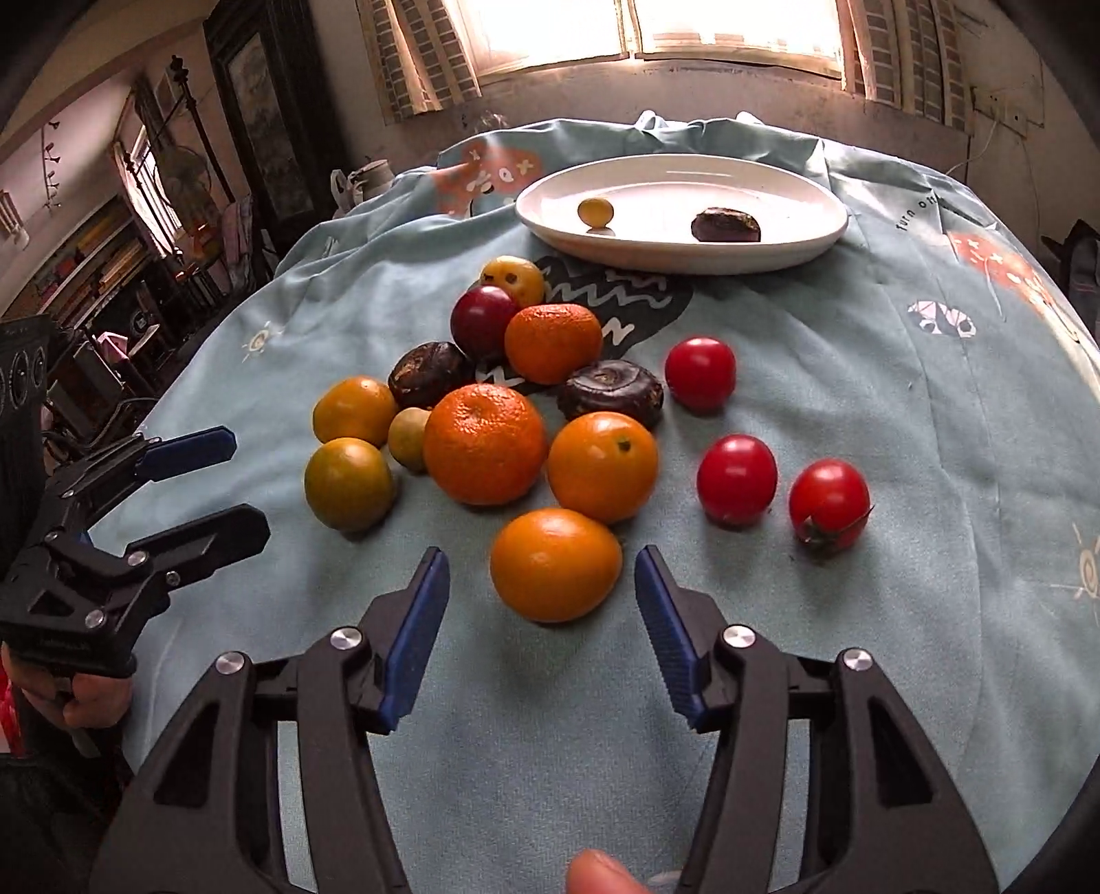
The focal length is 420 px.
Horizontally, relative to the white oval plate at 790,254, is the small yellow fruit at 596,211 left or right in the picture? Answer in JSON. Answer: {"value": "left"}
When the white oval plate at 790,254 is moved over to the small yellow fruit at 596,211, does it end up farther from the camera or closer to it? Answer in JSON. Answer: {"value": "farther"}
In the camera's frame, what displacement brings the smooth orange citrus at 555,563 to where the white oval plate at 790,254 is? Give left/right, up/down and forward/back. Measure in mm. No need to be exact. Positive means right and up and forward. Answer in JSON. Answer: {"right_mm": 132, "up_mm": 139, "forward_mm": 73}
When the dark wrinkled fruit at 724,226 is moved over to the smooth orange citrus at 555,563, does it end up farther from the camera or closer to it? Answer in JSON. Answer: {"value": "closer"}
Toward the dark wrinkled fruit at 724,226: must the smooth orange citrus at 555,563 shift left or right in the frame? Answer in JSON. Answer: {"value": "right"}
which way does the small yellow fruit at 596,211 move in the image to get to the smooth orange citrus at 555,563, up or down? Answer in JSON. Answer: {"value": "down"}
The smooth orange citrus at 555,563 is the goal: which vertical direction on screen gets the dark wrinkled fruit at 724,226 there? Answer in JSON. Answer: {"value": "down"}
